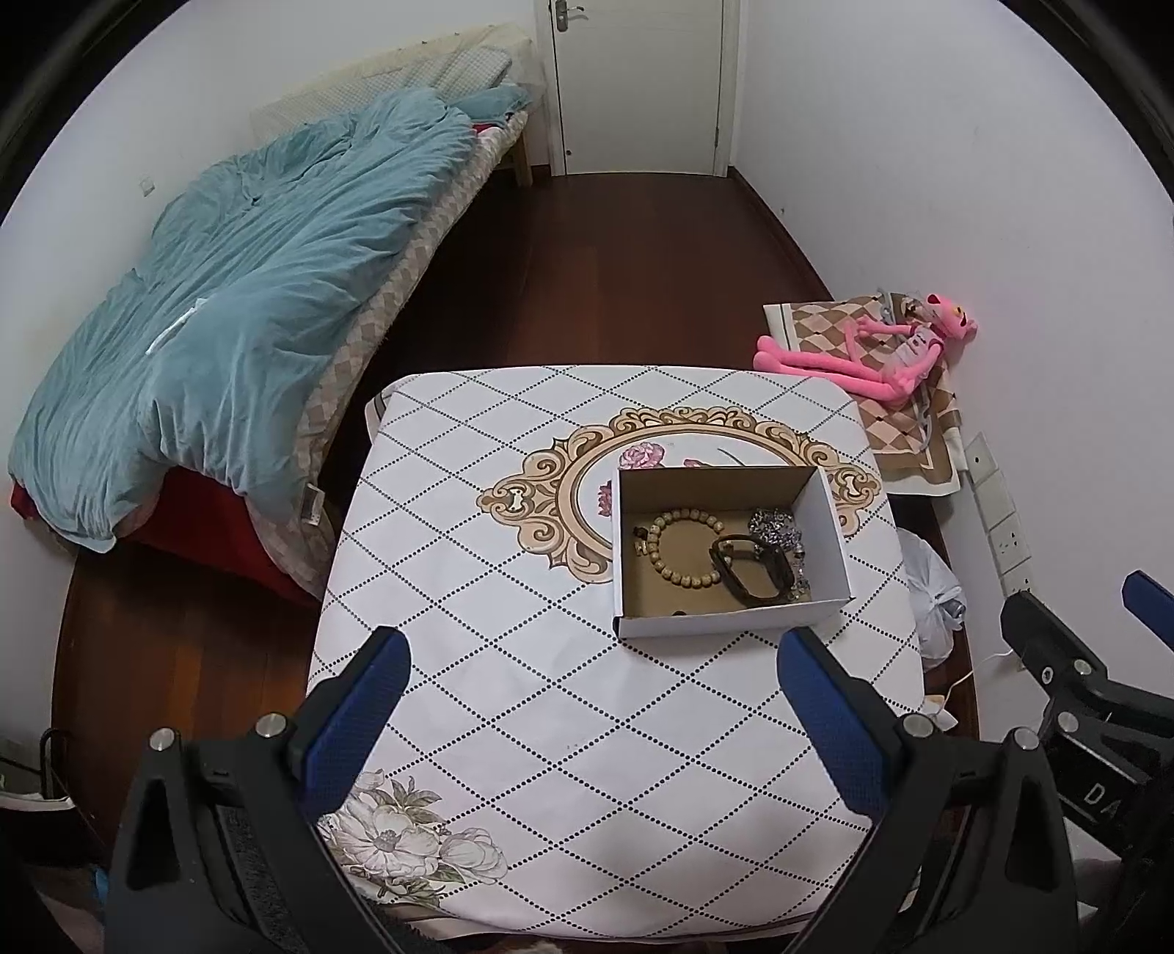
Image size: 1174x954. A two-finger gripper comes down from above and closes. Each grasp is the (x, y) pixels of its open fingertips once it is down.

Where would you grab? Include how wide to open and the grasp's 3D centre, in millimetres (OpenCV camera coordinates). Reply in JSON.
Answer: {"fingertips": [[666, 597], [733, 558]], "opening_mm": 71, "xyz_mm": [92, 67, 371]}

